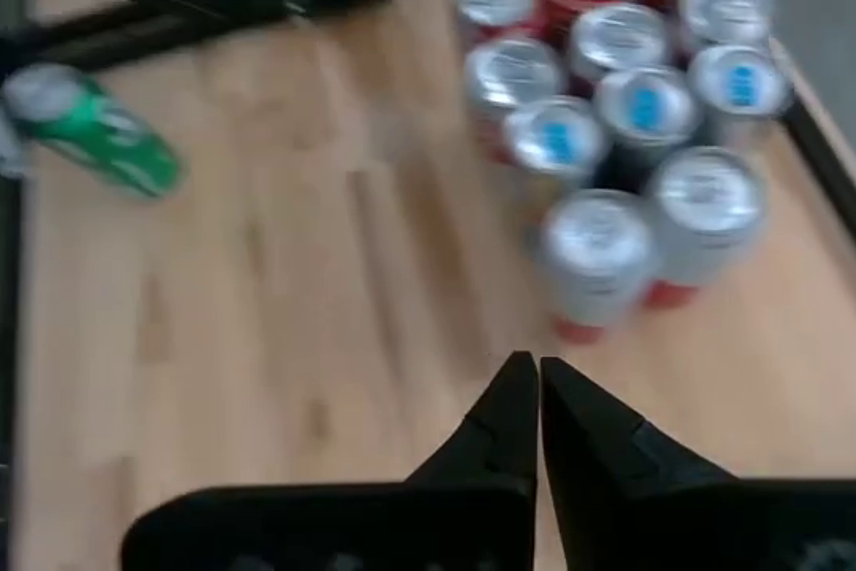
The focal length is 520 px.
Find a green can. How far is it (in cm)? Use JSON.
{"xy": [72, 116], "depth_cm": 39.6}
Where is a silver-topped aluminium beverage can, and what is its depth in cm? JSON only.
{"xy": [515, 76], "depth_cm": 31.2}
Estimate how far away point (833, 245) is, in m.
0.434
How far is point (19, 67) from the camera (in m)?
0.546
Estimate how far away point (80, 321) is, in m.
0.463
